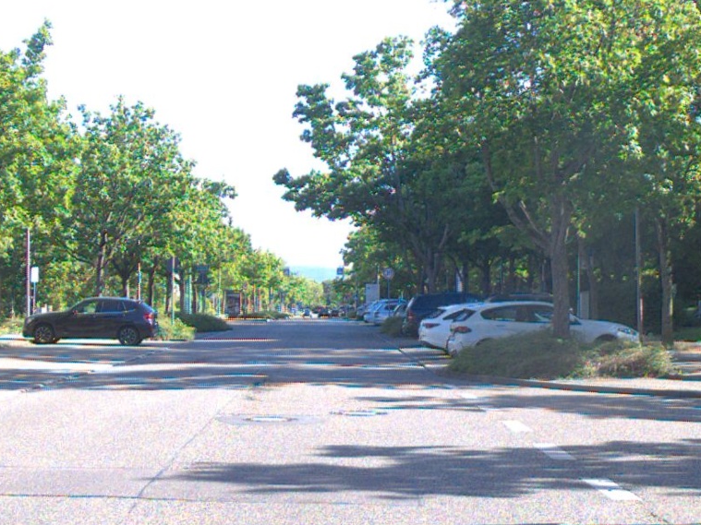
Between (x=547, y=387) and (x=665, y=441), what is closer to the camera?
(x=665, y=441)

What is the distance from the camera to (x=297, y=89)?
6589 cm

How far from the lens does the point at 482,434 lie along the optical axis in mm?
16991

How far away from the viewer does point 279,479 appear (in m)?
12.5

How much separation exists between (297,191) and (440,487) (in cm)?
5395

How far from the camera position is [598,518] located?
414 inches

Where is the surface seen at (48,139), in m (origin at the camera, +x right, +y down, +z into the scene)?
(-9.40, -3.64, 46.60)

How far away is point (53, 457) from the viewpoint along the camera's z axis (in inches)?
562

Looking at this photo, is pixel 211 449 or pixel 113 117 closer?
pixel 211 449

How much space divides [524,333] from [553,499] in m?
21.9

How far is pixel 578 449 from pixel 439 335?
24061 millimetres

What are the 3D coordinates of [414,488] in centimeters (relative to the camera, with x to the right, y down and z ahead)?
(52, 176, 1208)

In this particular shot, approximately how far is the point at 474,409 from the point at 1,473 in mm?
9352

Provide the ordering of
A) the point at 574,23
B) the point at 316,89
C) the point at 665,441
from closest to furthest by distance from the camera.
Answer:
1. the point at 665,441
2. the point at 574,23
3. the point at 316,89

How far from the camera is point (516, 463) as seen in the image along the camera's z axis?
13963 mm

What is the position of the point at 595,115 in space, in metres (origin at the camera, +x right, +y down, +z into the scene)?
(4.78, -2.73, 29.15)

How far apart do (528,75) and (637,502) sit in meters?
16.4

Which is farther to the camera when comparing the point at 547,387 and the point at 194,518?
the point at 547,387

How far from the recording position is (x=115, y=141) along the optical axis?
7869cm

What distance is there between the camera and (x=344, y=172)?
230ft

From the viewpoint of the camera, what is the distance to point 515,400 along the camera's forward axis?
907 inches

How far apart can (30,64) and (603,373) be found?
25537 mm

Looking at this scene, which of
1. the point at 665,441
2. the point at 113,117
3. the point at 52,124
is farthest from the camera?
the point at 113,117
